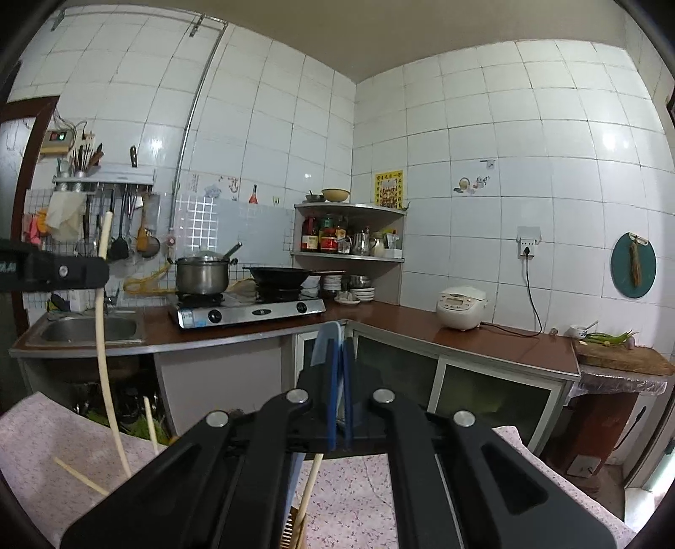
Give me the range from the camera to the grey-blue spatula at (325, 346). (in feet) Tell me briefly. Its depth is about 0.4ft.
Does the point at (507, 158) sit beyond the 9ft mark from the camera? No.
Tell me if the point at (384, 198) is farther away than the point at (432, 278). Yes.
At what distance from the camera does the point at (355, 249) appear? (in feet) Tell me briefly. It's 5.4ft away.
